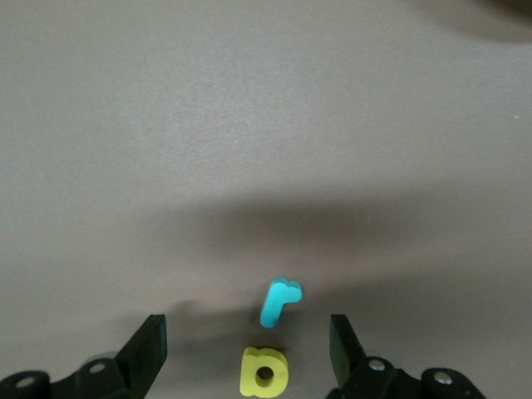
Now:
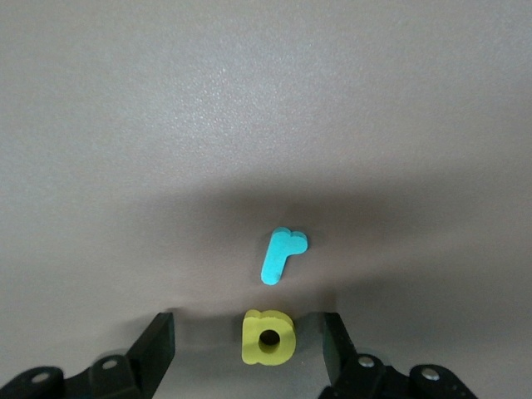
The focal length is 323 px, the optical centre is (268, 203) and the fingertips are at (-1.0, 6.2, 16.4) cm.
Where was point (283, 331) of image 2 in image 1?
[277, 368]
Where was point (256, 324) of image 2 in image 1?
[254, 361]
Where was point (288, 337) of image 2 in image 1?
[281, 374]
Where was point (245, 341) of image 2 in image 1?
[243, 375]
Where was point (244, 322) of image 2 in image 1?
[243, 358]
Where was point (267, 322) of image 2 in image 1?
[263, 359]
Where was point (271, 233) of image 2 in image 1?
[270, 282]
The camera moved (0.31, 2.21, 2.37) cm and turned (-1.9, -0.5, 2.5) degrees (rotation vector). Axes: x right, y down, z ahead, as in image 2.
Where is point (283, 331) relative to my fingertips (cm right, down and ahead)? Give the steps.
Match in image 1: (277, 368)
Lens distortion: small
Without the rotation = (277, 368) rotated by (1.9, 0.5, -2.5) degrees = (286, 354)
Parallax in y = 354 − 331 = 23 px
Pixels from centre = 354 − 203 = 151 px
Depth = (focal length × move down − pixels from centre × move ahead) ÷ parallax = (323 × 2.21 − 151 × 2.37) ÷ 23 = (713.83 − 357.87) ÷ 23 = 355.96 ÷ 23 = 15.5 cm
Right of the camera = (x − centre x) × depth ÷ focal length = (283 − 268) × 15.5 ÷ 323 = 0.7 cm
Down from the camera = (y − centre y) × depth ÷ focal length = (331 − 203) × 15.5 ÷ 323 = 6.1 cm
Offset = (right, down, depth) − fingertips = (0.7, 6.1, 15.5) − (-1.0, 6.2, 16.4) = (1.7, -0.1, -0.9) cm
Is that point where the fingertips would close? yes
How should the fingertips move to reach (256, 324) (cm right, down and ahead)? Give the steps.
Match in image 1: (254, 361)
Lens distortion: small
Without the rotation = (254, 361) rotated by (1.9, 0.5, -2.5) degrees = (264, 348)
Parallax in y = 348 − 324 = 24 px
Pixels from centre = 348 − 203 = 145 px
Depth = (focal length × move down − pixels from centre × move ahead) ÷ parallax = (323 × 2.21 − 145 × 2.37) ÷ 24 = (713.83 − 343.65) ÷ 24 = 370.18 ÷ 24 = 15.4 cm
Right of the camera = (x − centre x) × depth ÷ focal length = (256 − 268) × 15.4 ÷ 323 = -0.6 cm
Down from the camera = (y − centre y) × depth ÷ focal length = (324 − 203) × 15.4 ÷ 323 = 5.8 cm
Offset = (right, down, depth) − fingertips = (-0.6, 5.8, 15.4) − (-1.0, 6.2, 16.4) = (0.4, -0.4, -1.0) cm
Is that point where the fingertips would close? yes
